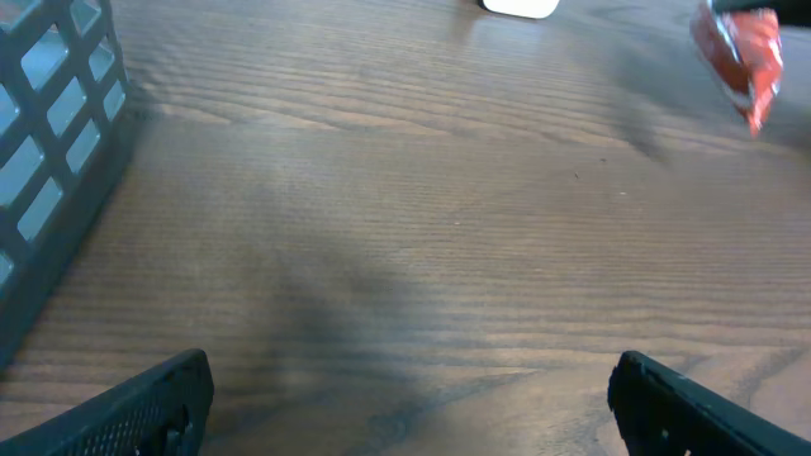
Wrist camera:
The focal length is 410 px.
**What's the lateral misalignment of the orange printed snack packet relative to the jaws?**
right: 22.2 centimeters

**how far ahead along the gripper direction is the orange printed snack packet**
23.4 centimeters

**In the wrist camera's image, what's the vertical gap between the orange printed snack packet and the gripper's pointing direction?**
up: 6.8 centimeters

